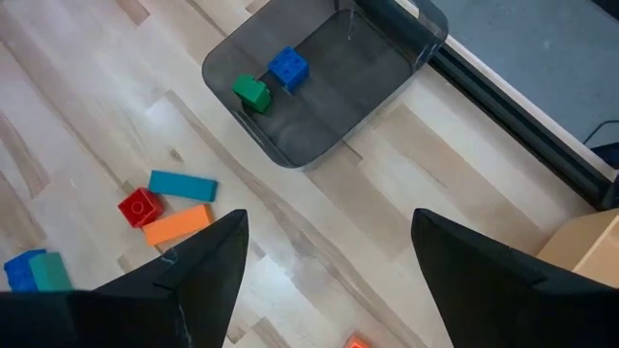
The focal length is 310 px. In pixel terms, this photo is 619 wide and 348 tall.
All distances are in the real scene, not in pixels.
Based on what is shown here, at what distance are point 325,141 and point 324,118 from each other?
0.027m

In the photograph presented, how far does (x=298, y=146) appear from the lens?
0.348 metres

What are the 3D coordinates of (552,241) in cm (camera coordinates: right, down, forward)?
(23.4, 6.5, 29.8)

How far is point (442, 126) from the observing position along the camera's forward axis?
33.8 centimetres

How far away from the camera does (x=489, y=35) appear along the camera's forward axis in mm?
1206

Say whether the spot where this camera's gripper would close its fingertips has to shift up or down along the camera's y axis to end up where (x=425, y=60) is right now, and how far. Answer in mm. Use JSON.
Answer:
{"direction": "up", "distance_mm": 126}

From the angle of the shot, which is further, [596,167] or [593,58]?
[593,58]

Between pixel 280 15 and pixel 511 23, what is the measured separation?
1.284 m

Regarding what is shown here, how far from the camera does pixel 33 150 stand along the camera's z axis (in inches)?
14.93

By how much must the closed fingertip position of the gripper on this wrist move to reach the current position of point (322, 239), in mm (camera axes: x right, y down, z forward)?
(4, 51, 222)

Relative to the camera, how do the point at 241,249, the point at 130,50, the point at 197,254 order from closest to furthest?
the point at 197,254 < the point at 241,249 < the point at 130,50

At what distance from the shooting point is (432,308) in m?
0.311

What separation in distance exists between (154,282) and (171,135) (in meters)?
0.338

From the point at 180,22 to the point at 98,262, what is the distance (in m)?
0.300

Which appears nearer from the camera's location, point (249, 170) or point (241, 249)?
point (241, 249)

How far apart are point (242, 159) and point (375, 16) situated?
0.219 m

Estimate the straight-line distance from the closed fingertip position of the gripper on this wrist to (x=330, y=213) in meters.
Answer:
0.227

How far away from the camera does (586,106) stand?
3.719ft

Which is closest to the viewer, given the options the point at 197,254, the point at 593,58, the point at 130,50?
the point at 197,254

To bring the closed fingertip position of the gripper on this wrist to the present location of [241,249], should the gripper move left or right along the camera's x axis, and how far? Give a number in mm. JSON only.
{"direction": "left", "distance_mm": 31}

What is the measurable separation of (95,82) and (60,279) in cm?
23.4

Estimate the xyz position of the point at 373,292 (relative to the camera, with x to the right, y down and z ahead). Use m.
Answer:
(0.066, 0.121, 0.319)

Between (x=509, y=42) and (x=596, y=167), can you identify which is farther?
(x=509, y=42)

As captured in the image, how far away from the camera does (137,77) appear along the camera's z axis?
381mm

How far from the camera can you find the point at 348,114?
0.348 m

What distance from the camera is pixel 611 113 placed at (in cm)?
112.2

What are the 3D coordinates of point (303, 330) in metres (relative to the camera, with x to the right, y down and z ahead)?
(-0.006, 0.160, 0.319)
